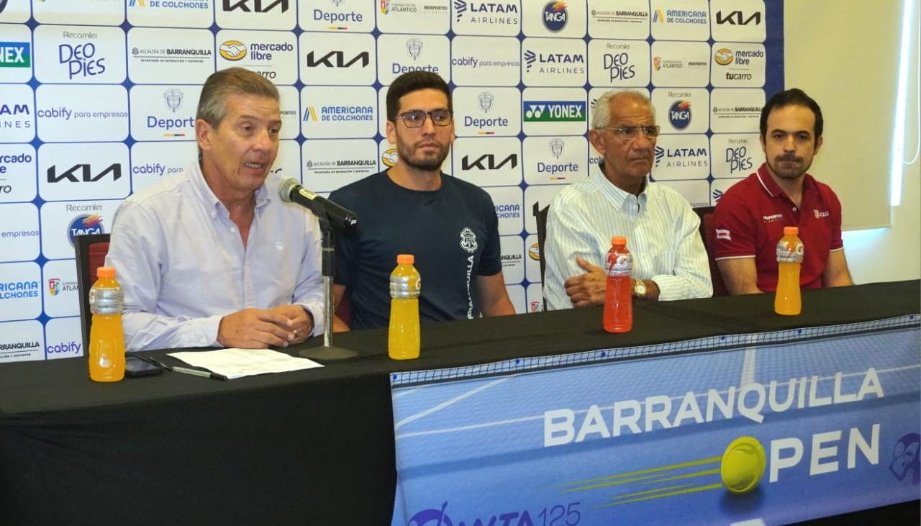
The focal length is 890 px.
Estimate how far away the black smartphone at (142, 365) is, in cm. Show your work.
Edges: (125, 370), (163, 370)
Physical size across the line of sight ≈ 7.9 cm
Apparent size = 163 - 125 = 38 px
Depth = focal length × physical size / apparent size = 890 × 7.9 / 38 = 185.0 cm
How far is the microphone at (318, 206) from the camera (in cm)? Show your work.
Edges: (279, 185), (355, 224)
Physical size across the line of sight ≈ 18.5 cm
Apparent size = √((355 - 279)² + (224 - 185)²) = 85 px
Depth = focal length × physical size / apparent size = 890 × 18.5 / 85 = 193.7 cm
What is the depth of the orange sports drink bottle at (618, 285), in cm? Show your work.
Edges: (618, 235), (617, 333)
Physical size across the line of sight ≈ 24.8 cm
Apparent size = √((618 - 617)² + (333 - 235)²) = 98 px
Depth = focal length × physical size / apparent size = 890 × 24.8 / 98 = 225.2 cm
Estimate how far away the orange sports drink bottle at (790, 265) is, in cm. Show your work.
Edges: (790, 226), (787, 315)
Physical size across the line of sight ≈ 24.6 cm
Apparent size = √((790 - 787)² + (315 - 226)²) = 89 px
Depth = focal length × physical size / apparent size = 890 × 24.6 / 89 = 246.0 cm
